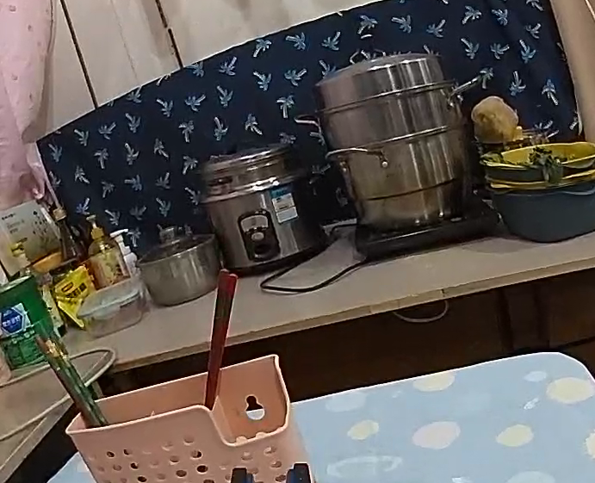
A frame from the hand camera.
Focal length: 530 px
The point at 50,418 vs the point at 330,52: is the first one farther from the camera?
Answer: No.
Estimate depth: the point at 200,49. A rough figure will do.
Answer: 5 ft.
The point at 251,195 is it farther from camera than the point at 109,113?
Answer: No.
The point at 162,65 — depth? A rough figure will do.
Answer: 5 ft.
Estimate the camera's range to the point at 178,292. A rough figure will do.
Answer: 4 ft.
